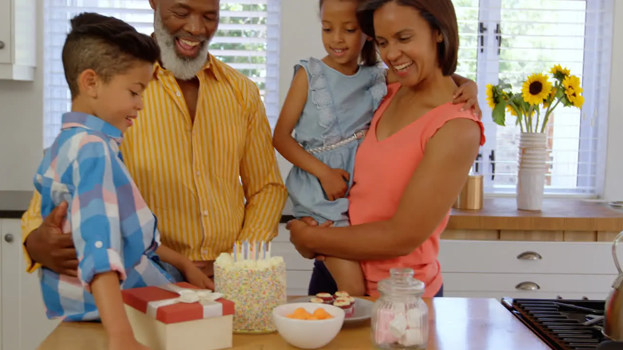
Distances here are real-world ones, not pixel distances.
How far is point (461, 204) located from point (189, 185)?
1734mm

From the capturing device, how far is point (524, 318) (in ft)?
5.11

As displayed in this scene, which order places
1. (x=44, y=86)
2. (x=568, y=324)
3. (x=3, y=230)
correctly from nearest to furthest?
(x=568, y=324)
(x=3, y=230)
(x=44, y=86)

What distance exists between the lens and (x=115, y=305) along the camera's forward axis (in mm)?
1186

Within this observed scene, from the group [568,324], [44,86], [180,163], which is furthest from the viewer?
[44,86]

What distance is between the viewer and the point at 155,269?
1566 millimetres

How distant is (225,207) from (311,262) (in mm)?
1205

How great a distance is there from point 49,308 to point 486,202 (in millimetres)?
2503

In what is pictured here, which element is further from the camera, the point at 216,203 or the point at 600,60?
the point at 600,60

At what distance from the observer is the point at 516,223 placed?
9.99 ft

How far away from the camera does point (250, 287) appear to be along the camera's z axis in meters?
1.38

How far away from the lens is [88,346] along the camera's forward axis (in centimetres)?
132

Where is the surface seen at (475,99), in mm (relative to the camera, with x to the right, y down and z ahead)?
(414, -190, 1754)

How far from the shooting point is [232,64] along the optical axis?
366 centimetres

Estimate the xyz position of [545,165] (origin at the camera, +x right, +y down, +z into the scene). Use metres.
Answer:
(1.21, -0.05, 3.58)

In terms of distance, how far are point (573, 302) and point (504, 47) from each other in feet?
7.61

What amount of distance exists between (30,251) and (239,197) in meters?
0.63

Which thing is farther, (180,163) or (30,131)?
(30,131)

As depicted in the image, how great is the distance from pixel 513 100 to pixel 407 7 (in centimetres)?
172

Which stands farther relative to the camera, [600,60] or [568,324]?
[600,60]

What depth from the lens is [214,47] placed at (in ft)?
12.1

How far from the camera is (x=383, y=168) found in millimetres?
1768

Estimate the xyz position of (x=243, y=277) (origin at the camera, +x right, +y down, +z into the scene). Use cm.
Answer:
(-13, 20, 137)
